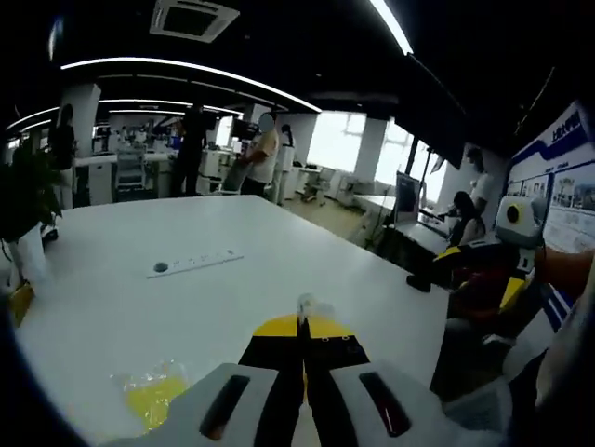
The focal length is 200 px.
<question>Please tell me the depth of the flat white strip at 195,265 as seen from the camera. Use m.</question>
<answer>0.5 m</answer>
<question>Let me know how far beyond the spot at pixel 337,256 the spot at pixel 139,196 sits along the viewing direction. Use m.</question>
<answer>1.6 m</answer>
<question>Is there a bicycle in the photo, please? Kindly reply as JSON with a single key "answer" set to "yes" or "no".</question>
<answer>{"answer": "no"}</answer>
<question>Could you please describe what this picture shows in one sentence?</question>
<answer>A wide-angle view from a gripper shows a white table in an office-like room, with several people and desks in the background.</answer>
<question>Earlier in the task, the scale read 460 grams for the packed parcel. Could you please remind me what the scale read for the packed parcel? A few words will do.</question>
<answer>460 grams</answer>
<question>distance camera the spot at pixel 274,209
Use m.</question>
<answer>1.1 m</answer>
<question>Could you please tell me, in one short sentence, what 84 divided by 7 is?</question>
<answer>84 divided by 7 is 12.</answer>
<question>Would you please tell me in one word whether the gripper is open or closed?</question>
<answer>Closed</answer>
